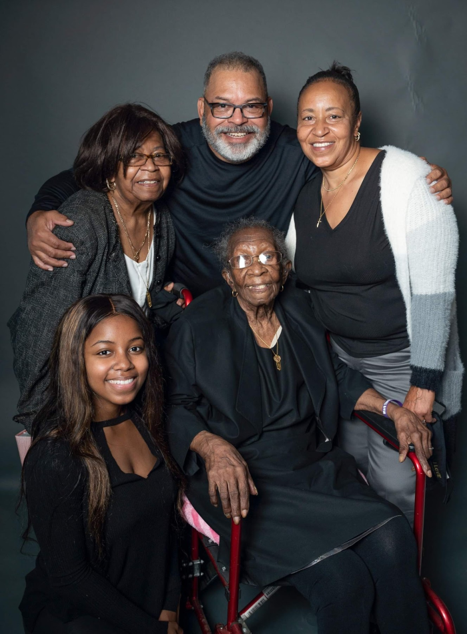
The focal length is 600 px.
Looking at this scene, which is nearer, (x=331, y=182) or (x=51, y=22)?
(x=331, y=182)

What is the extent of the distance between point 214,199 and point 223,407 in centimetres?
98

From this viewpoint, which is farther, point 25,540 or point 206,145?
point 206,145

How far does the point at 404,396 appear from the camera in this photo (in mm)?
2443

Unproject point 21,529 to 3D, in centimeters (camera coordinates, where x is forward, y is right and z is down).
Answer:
(310, -109, 109)

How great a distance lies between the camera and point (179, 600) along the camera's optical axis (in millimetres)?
2121

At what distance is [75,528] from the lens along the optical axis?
5.92 feet

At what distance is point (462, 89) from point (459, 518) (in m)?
2.33

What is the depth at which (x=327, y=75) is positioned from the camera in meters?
2.29

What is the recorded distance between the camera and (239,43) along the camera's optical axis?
328 cm

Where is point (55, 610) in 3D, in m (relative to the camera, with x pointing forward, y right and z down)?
(1.87, -0.55, 0.91)

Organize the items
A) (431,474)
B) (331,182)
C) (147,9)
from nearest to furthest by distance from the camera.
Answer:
(431,474) → (331,182) → (147,9)

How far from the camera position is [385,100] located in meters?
3.36

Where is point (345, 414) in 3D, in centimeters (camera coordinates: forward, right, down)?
(238, 44, 39)

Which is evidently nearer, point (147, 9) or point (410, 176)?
point (410, 176)

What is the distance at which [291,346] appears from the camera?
238cm

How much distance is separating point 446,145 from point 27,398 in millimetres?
2624

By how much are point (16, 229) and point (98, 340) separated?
2074 millimetres

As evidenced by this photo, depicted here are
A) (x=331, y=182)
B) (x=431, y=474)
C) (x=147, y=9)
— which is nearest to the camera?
(x=431, y=474)

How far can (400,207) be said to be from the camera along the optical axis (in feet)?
7.06

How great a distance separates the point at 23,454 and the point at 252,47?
240 centimetres

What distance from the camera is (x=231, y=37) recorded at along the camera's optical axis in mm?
3279

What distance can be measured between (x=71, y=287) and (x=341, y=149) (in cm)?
115
